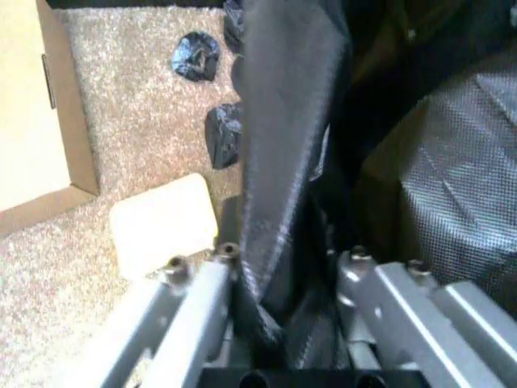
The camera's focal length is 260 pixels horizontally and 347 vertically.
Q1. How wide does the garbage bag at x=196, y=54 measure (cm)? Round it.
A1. The garbage bag at x=196, y=54: about 6cm.

